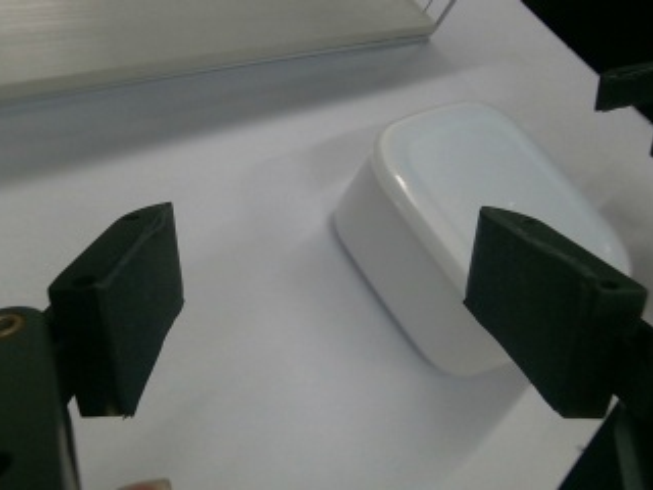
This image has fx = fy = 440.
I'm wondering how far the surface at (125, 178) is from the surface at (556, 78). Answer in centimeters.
About 45.9 centimeters
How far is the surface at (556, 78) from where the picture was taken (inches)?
About 19.0 inches
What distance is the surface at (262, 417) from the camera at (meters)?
About 0.179 meters
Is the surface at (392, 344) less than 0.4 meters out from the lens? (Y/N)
Y
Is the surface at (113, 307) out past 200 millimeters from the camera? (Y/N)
N
